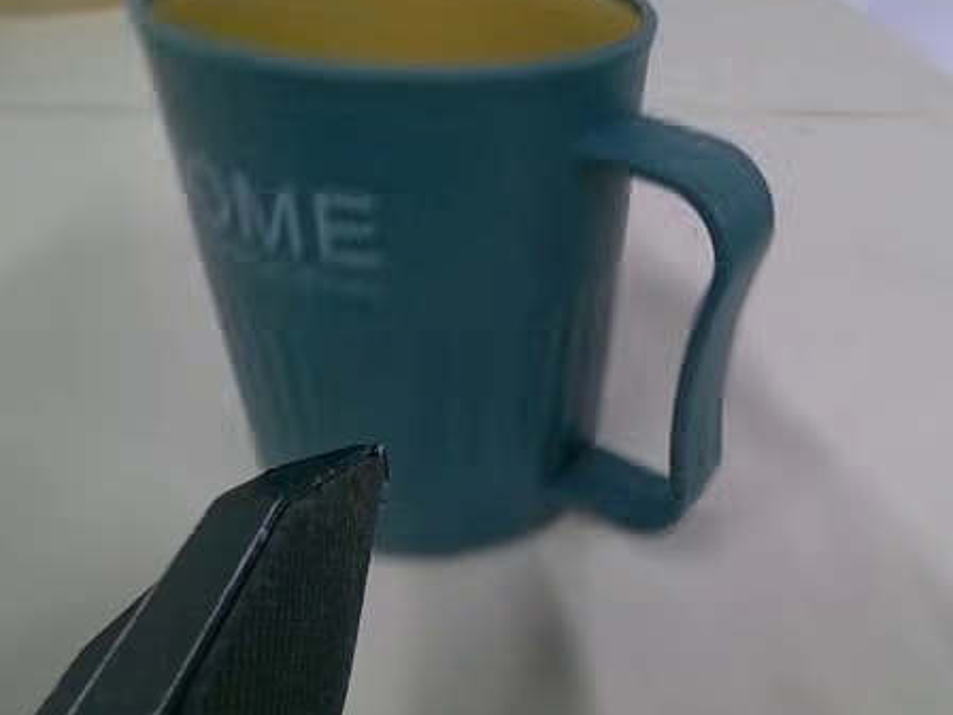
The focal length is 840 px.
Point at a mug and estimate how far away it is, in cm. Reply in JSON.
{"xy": [413, 220], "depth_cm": 11.2}
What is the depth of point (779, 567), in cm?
15.8
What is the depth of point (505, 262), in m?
0.12
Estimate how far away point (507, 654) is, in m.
0.14
